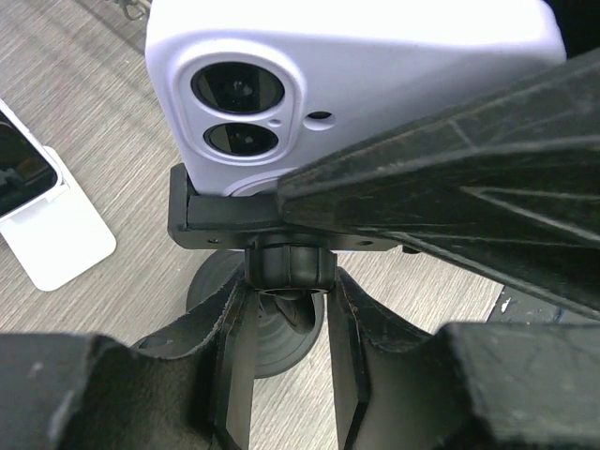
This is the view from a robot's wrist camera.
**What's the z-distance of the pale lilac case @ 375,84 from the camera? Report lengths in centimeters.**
6.3 cm.

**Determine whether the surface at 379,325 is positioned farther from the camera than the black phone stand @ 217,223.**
nope

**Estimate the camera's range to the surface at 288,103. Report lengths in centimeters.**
I'd estimate 6.6 cm.

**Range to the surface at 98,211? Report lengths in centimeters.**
The surface at 98,211 sits about 30.3 cm away.

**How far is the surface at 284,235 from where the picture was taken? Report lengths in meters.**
0.109 m.

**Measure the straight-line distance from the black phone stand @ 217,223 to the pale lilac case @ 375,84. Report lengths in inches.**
That's roughly 2.4 in.

